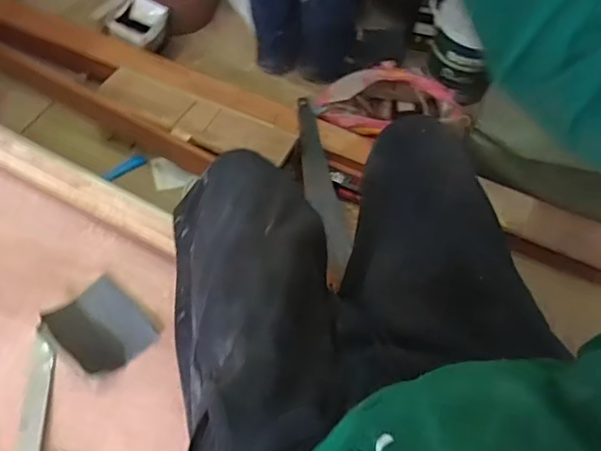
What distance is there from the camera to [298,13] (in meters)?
1.163

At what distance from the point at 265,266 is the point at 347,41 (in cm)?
88.1

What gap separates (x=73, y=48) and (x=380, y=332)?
1.050 m

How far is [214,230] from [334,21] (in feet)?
2.564

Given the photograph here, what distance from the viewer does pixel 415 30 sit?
1336mm

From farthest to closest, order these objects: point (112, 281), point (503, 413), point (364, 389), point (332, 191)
point (332, 191)
point (112, 281)
point (364, 389)
point (503, 413)

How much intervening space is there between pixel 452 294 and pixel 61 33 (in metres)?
1.081

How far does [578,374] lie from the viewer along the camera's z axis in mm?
300

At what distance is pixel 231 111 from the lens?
1.163 meters

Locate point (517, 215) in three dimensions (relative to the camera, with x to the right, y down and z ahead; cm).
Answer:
(44.4, -2.0, 108.0)

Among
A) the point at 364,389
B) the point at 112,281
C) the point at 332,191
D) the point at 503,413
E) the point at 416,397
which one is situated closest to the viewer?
the point at 503,413

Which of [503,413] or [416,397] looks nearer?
[503,413]

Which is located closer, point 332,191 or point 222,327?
point 222,327

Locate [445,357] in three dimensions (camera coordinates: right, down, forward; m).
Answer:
(0.139, 0.127, 0.502)

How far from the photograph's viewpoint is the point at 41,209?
0.753m

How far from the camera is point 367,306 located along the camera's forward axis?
54.4cm

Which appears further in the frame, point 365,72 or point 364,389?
point 365,72

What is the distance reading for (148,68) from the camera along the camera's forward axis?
1.242 m

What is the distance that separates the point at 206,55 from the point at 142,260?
78.9 centimetres

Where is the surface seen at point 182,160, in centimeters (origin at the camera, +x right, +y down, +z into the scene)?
(-25.5, -14.1, 116.3)

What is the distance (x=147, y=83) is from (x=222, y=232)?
744 millimetres

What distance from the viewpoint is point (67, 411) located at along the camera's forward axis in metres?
0.607

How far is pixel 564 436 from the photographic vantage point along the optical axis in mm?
256
